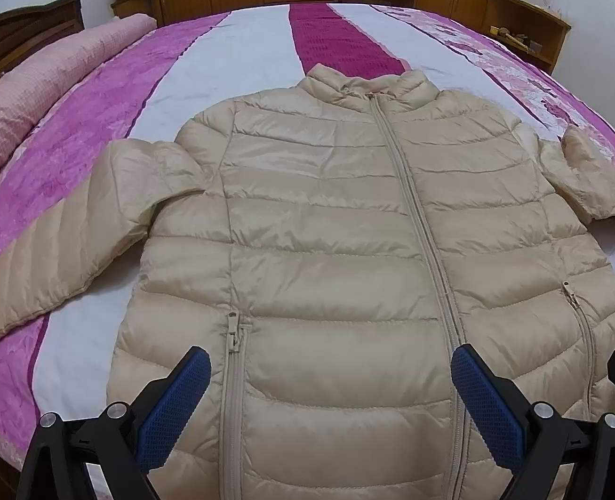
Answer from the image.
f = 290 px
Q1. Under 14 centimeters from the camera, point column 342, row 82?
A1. no

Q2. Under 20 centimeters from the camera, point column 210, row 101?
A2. no

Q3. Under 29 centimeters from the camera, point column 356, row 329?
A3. yes

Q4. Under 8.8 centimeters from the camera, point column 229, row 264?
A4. no

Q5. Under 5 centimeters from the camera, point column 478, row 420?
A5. no

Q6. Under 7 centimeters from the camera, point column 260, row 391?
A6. no

